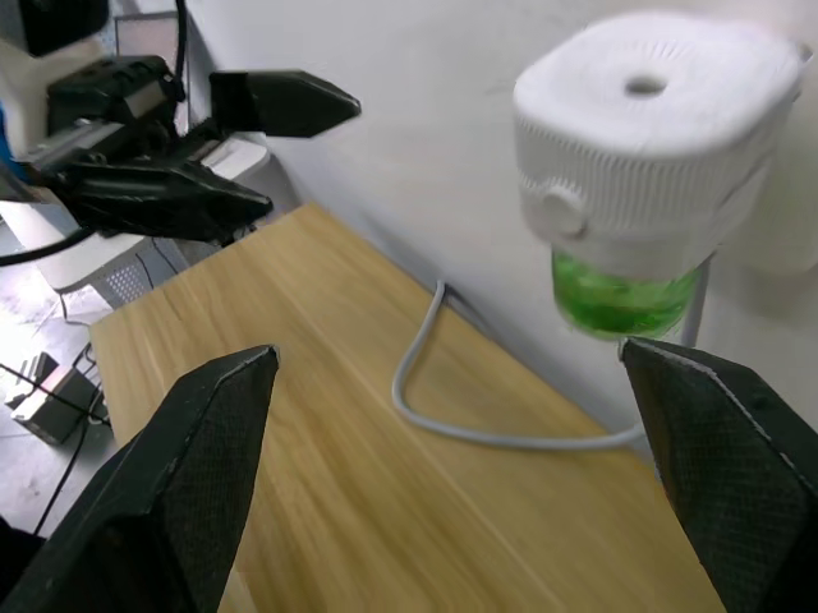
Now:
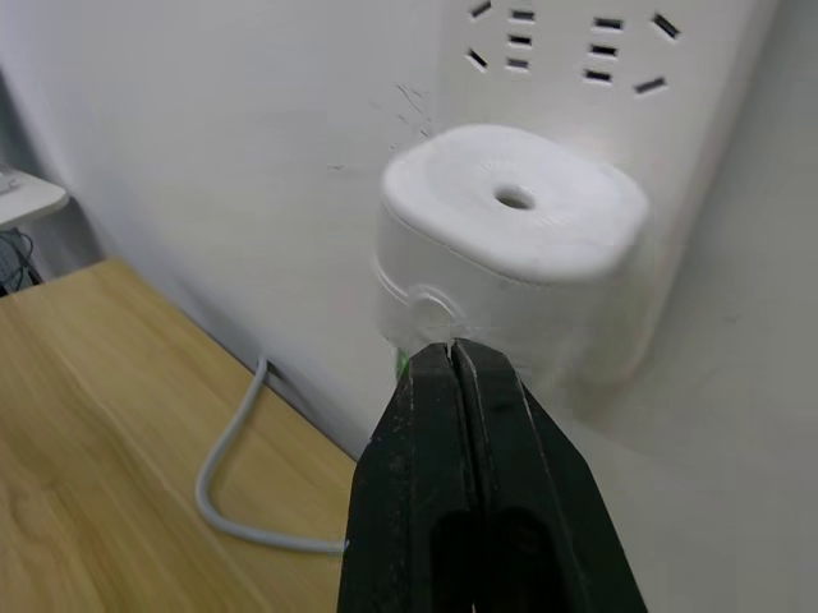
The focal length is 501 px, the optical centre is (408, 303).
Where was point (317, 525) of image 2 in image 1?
[496, 424]
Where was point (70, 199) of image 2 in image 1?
[271, 156]
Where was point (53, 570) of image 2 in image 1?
[295, 445]
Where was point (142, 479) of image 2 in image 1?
[350, 382]
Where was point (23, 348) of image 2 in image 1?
[253, 281]
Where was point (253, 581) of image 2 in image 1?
[443, 465]
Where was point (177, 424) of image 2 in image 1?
[372, 339]
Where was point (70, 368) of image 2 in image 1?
[288, 295]
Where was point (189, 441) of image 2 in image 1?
[384, 352]
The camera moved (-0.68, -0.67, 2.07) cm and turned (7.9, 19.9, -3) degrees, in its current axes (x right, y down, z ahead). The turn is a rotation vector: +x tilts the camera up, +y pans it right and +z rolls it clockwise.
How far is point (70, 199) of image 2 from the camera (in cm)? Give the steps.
In image 1: (271, 156)
Lens distortion: small
Without the rotation = (271, 156) rotated by (-7.9, -19.9, 3) degrees = (72, 198)
Disparity in x = 72 - 70 = 2 px, too small to triangulate
Depth by eye ≈ 75.9 cm
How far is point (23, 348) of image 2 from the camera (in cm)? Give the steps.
In image 1: (253, 281)
Lens distortion: small
Without the rotation = (253, 281) rotated by (-7.9, -19.9, 3) degrees = (28, 339)
Disparity in y = 339 - 348 = -9 px, too small to triangulate
Depth by eye ≈ 40.3 cm
